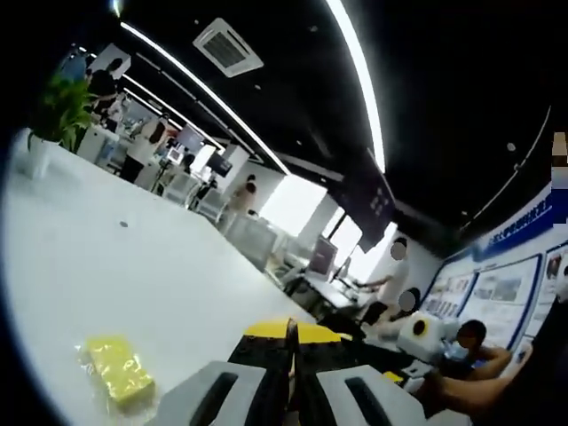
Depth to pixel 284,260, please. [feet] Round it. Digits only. 8
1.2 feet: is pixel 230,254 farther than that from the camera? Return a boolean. true
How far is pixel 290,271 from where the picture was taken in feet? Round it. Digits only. 8
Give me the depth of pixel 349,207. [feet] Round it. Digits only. 3
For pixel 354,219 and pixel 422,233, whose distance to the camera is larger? pixel 422,233
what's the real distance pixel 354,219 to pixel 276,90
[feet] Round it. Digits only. 8
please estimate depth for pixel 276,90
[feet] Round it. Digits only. 7
